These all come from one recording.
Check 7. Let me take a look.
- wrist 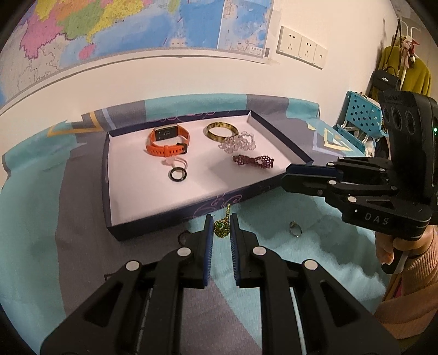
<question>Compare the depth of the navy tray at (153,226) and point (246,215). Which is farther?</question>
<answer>point (246,215)</answer>
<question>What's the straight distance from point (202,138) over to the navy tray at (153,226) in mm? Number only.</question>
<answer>188</answer>
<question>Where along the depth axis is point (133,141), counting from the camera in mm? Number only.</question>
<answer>261</answer>
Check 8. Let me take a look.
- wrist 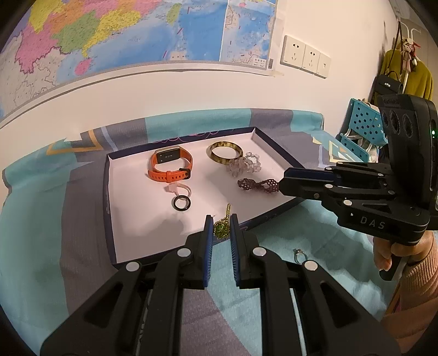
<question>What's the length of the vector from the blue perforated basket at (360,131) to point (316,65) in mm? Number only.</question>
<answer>495</answer>
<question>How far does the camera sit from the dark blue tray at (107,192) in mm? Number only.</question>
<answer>185</answer>
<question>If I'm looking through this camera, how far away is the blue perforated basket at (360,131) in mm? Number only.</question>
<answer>622</answer>
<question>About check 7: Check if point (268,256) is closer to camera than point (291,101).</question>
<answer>Yes.</answer>
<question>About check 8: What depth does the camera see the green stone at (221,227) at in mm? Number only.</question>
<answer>127</answer>
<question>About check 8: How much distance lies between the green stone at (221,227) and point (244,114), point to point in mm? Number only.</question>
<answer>339</answer>
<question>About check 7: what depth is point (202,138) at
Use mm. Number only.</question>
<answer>295</answer>
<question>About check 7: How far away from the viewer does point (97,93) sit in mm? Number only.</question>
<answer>242</answer>
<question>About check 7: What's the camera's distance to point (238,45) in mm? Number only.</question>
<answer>306</answer>
